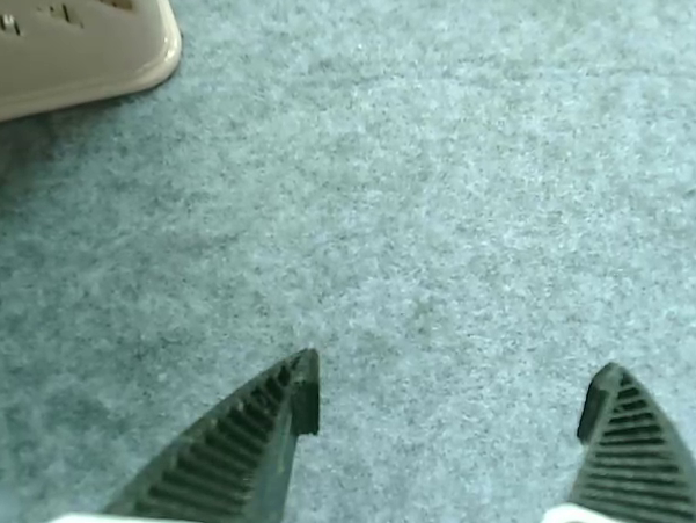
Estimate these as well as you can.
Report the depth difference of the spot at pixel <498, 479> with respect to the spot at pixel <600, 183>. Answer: I'd say -2.9 cm.
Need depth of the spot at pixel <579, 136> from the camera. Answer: That's 19.0 cm.
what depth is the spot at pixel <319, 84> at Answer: 19.0 cm.
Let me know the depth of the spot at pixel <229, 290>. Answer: About 16.6 cm.
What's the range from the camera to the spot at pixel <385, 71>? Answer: 19.3 cm.
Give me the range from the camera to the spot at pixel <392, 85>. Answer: Somewhere near 19.1 cm.
